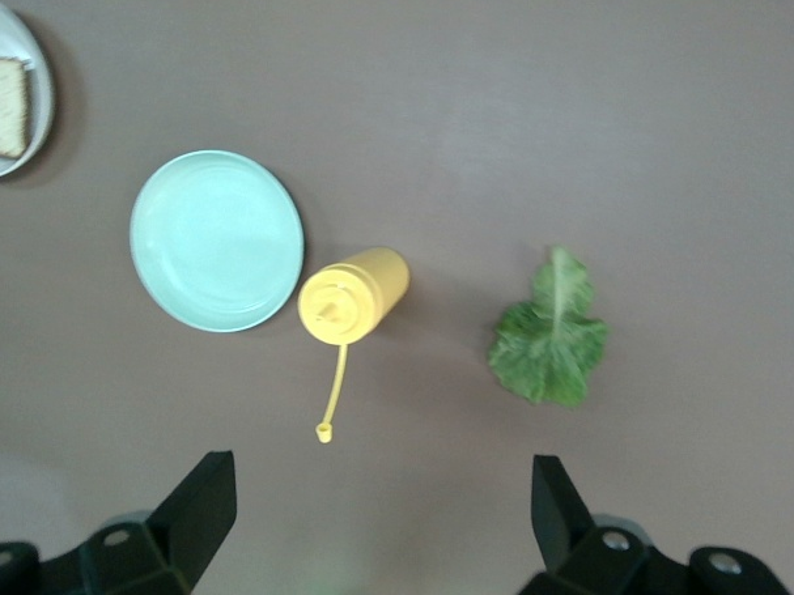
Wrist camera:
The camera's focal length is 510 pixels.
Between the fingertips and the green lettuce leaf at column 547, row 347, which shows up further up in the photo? the green lettuce leaf at column 547, row 347
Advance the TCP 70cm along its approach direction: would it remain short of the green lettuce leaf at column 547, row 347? no
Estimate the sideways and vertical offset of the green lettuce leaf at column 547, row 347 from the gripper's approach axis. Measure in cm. right by 14.5cm, down by 4.8cm
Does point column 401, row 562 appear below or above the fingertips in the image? below
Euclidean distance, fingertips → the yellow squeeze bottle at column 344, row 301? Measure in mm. 233mm
